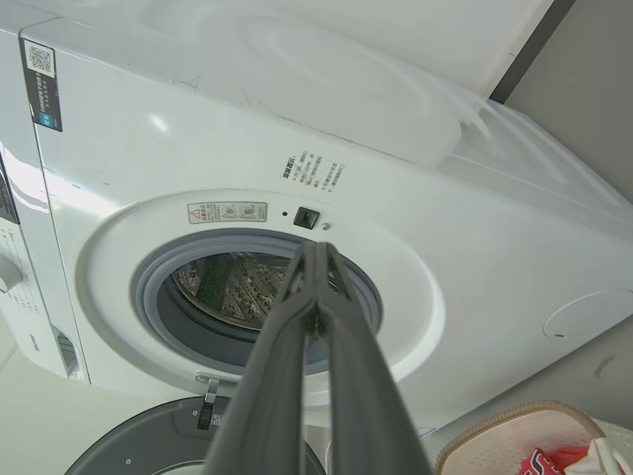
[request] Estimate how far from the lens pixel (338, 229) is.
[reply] approx. 34.2 centimeters
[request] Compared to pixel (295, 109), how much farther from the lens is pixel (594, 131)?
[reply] approx. 29.3 centimeters
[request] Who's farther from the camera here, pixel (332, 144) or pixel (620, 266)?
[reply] pixel (620, 266)
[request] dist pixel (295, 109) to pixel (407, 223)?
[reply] approx. 14.6 centimeters
